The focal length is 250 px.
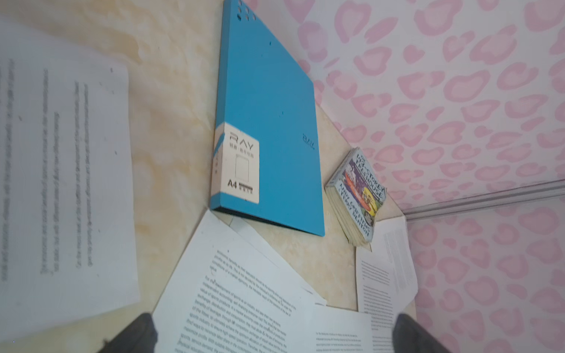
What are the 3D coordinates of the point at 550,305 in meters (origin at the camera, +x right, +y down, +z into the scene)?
(0.616, 0.280, 0.597)

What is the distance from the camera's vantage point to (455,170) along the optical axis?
0.702m

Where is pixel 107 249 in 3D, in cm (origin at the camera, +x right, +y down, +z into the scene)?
(-13.6, 5.4, 18.6)

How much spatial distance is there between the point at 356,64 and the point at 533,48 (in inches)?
11.22

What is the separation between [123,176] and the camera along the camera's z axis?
0.209 metres

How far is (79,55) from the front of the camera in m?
0.207

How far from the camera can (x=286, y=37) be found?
48.4cm

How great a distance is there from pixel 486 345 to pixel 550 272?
223 mm

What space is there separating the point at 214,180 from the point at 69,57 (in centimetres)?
15.7

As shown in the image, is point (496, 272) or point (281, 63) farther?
point (496, 272)

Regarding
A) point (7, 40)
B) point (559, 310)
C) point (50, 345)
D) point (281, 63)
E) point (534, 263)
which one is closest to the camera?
point (50, 345)

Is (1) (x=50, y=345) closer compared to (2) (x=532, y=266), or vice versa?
(1) (x=50, y=345)

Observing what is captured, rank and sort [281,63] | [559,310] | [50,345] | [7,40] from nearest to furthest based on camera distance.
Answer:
1. [50,345]
2. [7,40]
3. [281,63]
4. [559,310]

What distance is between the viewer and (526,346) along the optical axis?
58.7 cm

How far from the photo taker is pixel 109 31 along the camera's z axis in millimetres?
233

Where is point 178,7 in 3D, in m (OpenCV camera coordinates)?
(-0.130, -0.197, 0.313)

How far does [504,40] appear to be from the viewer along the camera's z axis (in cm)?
44.7

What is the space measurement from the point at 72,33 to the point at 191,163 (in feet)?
0.465

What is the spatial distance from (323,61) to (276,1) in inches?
5.25

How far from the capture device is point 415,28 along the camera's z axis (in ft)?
1.470

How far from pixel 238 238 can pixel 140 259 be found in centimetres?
10.7

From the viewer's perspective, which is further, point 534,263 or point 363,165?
point 534,263

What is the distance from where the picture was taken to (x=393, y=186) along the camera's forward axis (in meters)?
0.792
